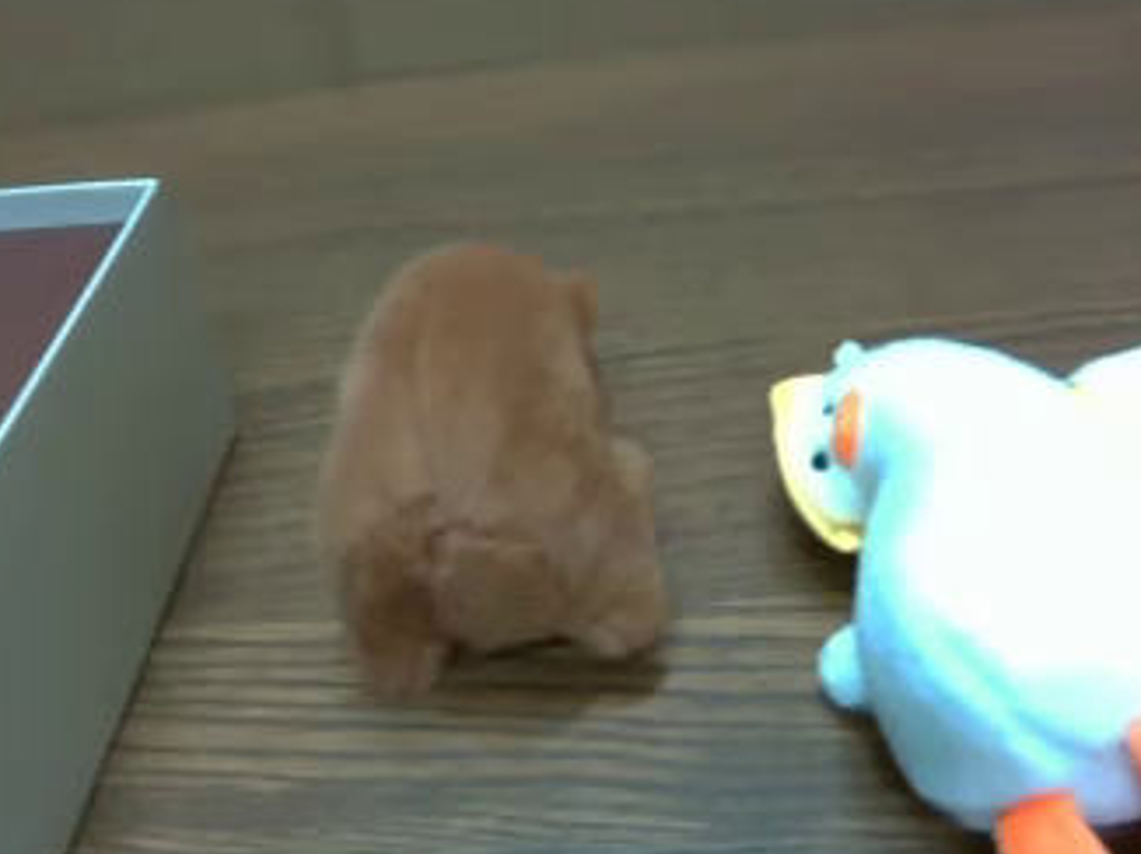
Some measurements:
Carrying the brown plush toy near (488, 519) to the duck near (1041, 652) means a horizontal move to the right in the frame.
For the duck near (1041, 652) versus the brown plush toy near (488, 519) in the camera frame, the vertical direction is down.
